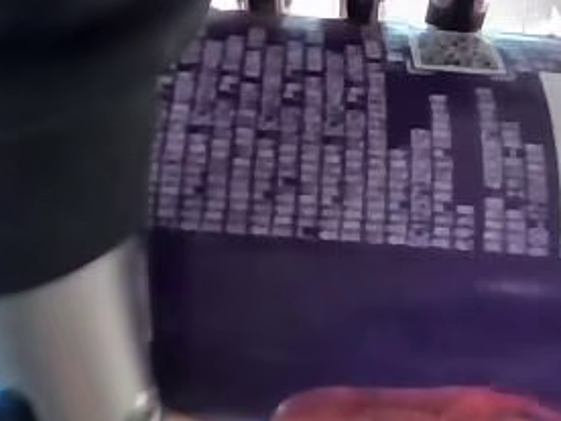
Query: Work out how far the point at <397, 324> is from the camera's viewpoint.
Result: 0.090m.
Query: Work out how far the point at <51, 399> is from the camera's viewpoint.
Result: 0.069m.
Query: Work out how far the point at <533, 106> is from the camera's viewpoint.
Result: 0.101m.
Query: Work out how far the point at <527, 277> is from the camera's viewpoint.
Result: 0.092m.
